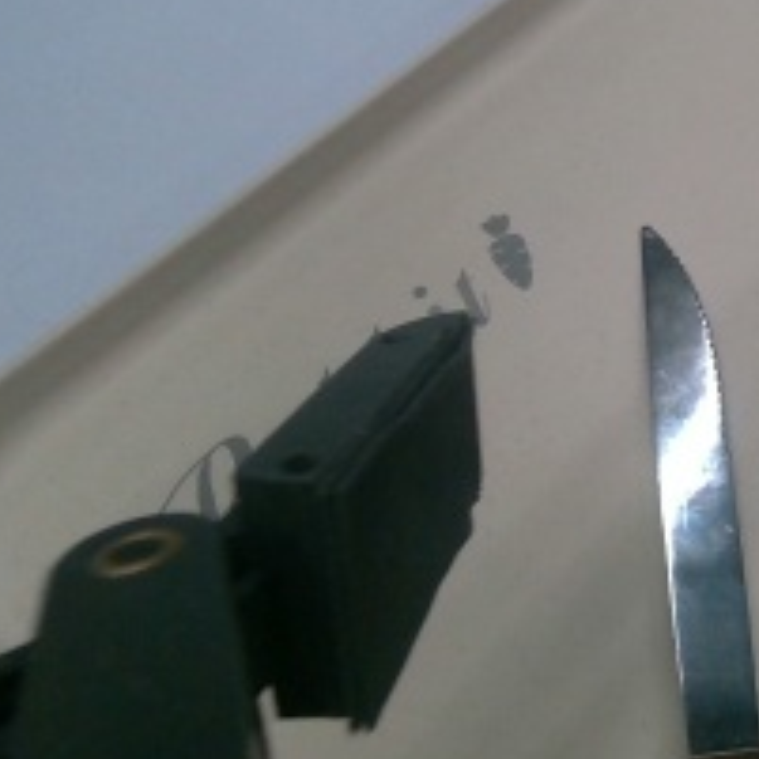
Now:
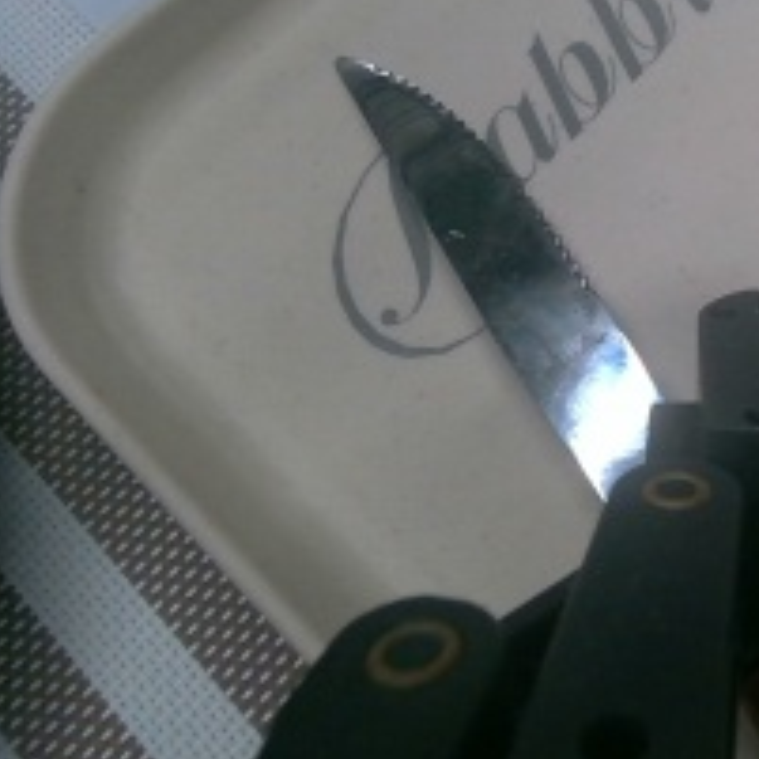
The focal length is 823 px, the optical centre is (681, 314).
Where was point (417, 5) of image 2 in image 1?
[236, 345]
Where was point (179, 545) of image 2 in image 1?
out of view
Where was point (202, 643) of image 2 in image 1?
out of view
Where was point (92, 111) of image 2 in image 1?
out of view
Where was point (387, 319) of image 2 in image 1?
hidden
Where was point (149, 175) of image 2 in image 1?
[3, 486]
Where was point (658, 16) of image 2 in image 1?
hidden
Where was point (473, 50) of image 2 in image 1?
[275, 381]
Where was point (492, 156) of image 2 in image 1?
hidden
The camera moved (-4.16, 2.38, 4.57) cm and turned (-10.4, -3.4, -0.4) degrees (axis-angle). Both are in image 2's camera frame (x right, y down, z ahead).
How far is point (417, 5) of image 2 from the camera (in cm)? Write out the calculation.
Same point in image 1: (236, 345)
Lens distortion: small
Without the rotation = (236, 345) rotated by (10.4, 3.4, 0.4) degrees = (294, 193)
Parallax in y = 193 - 5 = 188 px
Pixels from centre = 193 - 314 = -121 px
Depth = (focal length * move down - pixels from centre * move ahead) / parallax = (823 * 2.38 - (-121) * 4.57) / 188 = (1958.74 - (-552.97)) / 188 = 2511.71 / 188 = 13.4 cm
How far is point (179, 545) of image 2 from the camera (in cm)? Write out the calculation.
Same point in image 1: out of view, so can't triangulate
Depth ≈ 11.3 cm
